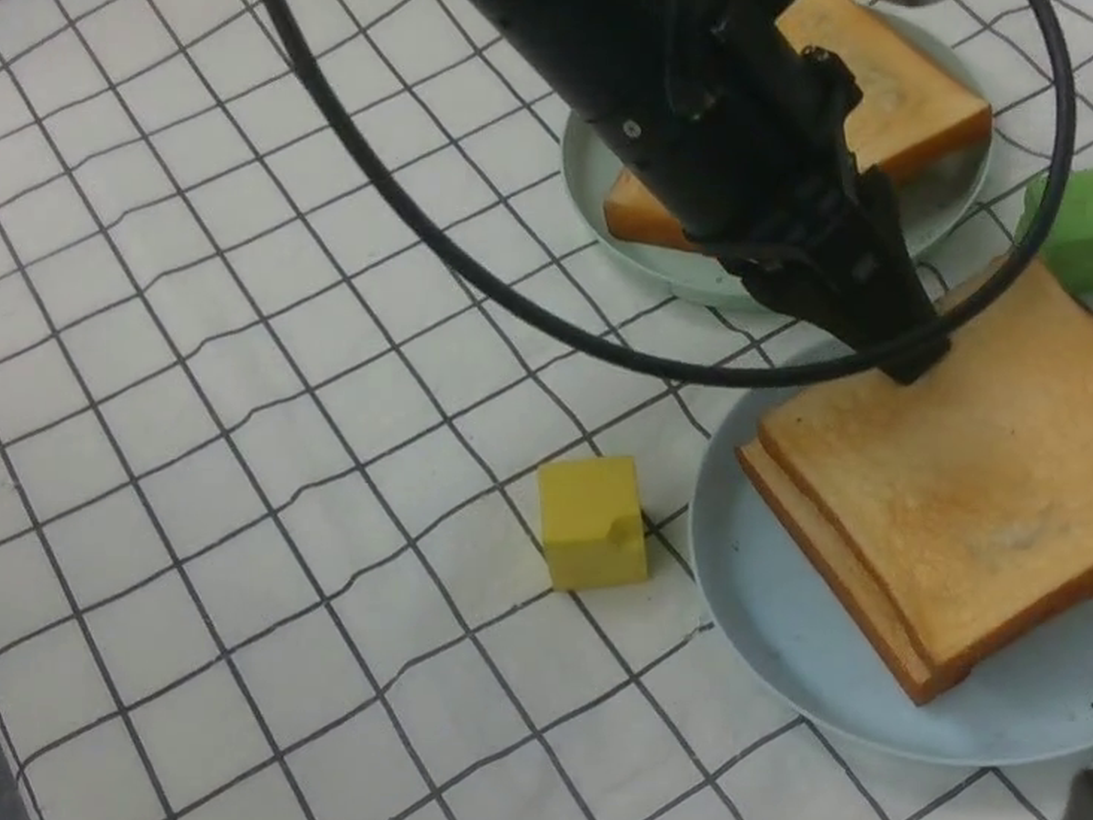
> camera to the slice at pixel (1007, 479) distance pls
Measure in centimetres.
The distance from the camera to the slice at pixel (1007, 479) is 44.7 centimetres.
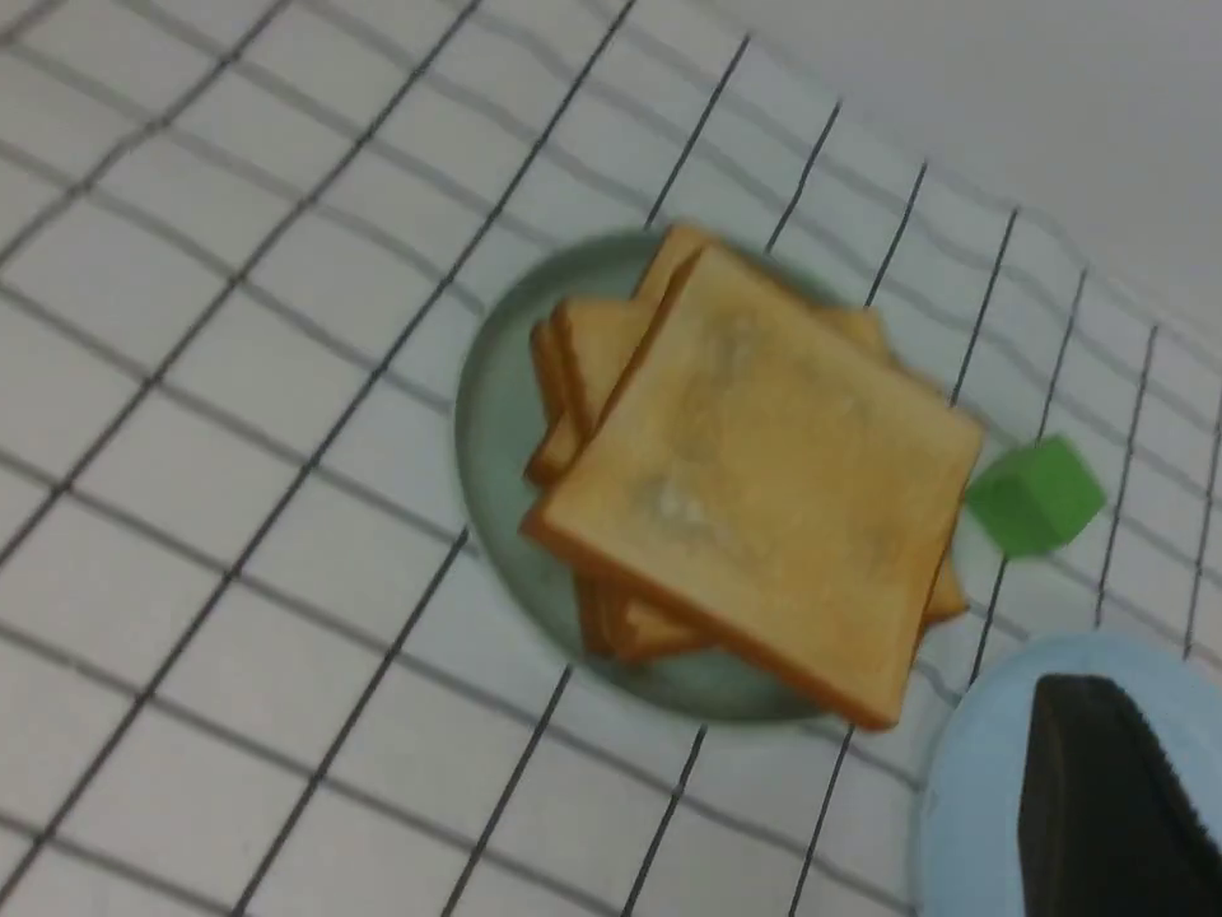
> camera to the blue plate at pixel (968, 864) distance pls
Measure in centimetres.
The distance from the camera to the blue plate at pixel (968, 864) is 39.0 centimetres.
